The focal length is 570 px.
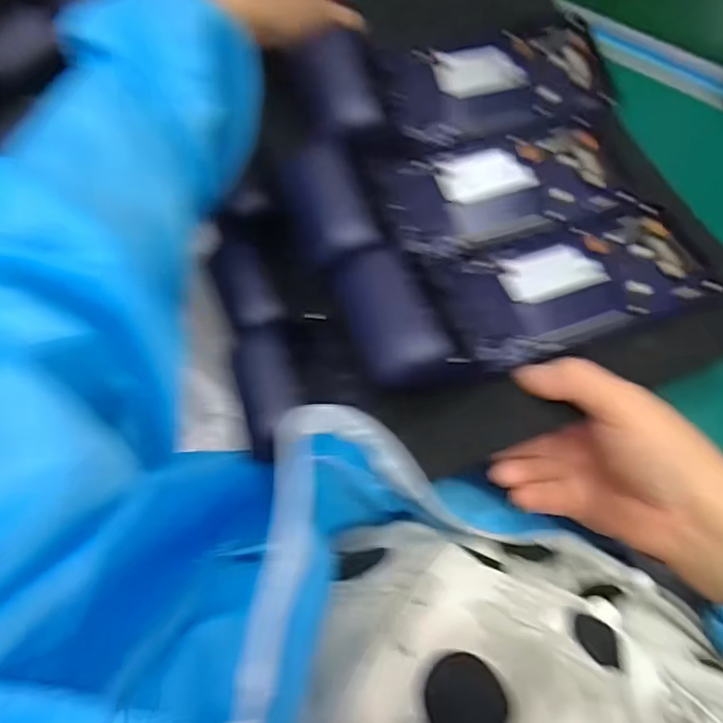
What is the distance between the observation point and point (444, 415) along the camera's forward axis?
1.054ft

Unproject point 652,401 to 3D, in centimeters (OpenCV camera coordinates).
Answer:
(14.9, 2.1, 29.1)

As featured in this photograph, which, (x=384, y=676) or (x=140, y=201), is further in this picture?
(x=140, y=201)

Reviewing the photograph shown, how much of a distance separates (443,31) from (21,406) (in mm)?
388

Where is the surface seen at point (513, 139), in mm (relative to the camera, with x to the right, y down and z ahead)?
(105, -153, 391)

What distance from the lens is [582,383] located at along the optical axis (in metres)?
0.300

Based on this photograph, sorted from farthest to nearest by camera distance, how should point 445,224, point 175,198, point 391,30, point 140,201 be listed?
point 391,30
point 445,224
point 175,198
point 140,201

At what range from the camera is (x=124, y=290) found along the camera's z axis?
0.250 m

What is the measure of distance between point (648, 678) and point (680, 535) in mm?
93

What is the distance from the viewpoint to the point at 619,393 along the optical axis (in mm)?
293

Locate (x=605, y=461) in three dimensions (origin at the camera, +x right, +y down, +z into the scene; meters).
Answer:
(0.131, 0.054, 0.305)

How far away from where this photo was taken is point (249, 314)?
1.165 feet

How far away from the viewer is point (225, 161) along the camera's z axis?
320 millimetres

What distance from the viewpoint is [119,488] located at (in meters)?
0.200

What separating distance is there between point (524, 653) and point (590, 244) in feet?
0.838

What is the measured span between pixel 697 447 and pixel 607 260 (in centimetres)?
13.2

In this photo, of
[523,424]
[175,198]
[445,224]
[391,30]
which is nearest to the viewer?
[175,198]

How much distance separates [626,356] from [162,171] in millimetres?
275

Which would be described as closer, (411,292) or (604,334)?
(411,292)

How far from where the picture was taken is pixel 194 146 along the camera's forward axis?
296 millimetres

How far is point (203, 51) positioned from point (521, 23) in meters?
0.259

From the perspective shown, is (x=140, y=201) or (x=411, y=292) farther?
(x=411, y=292)

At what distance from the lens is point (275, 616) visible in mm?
151
